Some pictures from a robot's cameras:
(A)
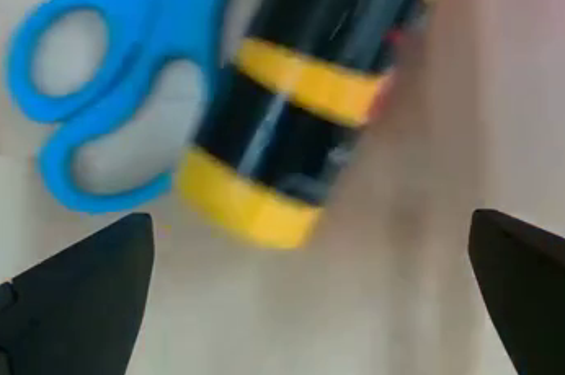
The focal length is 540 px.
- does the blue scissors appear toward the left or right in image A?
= left
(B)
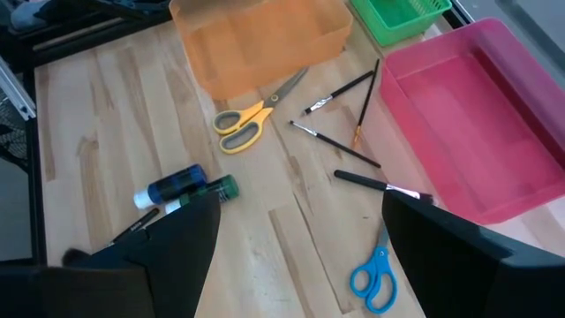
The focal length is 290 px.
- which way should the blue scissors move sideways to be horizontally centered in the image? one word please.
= left
